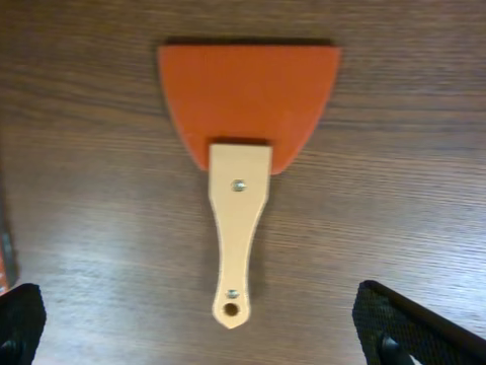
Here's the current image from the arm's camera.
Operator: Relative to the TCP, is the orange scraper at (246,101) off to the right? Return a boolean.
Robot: True
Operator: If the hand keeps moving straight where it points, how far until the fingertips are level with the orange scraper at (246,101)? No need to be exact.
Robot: 11 cm more.
